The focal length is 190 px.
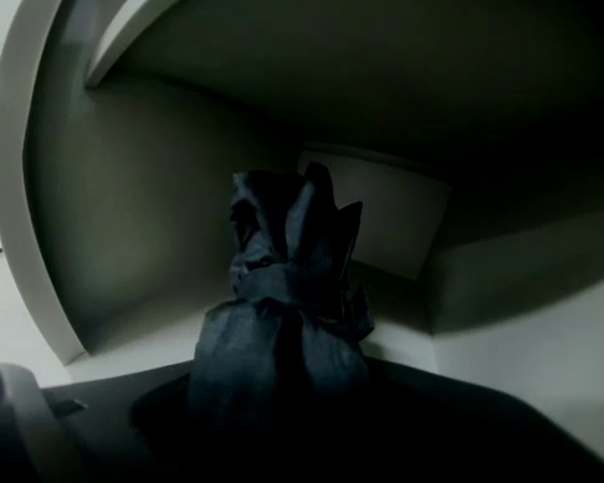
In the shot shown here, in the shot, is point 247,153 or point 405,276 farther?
point 405,276

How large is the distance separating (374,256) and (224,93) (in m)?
0.344

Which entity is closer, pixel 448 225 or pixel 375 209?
pixel 448 225

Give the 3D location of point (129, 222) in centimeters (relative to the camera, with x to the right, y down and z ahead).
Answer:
(-14.4, -1.8, 12.3)

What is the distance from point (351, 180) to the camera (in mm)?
343

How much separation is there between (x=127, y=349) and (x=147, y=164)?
0.494 ft

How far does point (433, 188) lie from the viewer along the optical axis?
0.287 meters

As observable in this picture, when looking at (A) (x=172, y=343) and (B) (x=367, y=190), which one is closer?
(A) (x=172, y=343)

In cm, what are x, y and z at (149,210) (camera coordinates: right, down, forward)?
(-13.5, -3.0, 13.8)

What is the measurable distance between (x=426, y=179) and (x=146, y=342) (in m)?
0.428

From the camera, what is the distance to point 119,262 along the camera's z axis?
0.120 metres

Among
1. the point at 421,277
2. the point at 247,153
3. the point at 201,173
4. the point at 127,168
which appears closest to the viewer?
the point at 127,168

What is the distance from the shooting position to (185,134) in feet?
0.484

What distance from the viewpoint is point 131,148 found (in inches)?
4.20

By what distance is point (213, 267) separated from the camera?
0.769 ft

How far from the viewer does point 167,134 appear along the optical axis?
0.131 m

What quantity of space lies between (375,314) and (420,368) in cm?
8.2

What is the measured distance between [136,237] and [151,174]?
5.7 cm

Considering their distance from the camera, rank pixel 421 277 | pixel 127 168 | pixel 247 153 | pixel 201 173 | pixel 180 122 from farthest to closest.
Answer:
pixel 421 277
pixel 247 153
pixel 201 173
pixel 180 122
pixel 127 168

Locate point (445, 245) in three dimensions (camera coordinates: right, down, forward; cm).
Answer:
(21.2, 0.2, 24.3)

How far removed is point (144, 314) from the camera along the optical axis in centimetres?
13.4

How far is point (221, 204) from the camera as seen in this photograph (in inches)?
8.71

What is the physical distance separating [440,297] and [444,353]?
0.081 metres
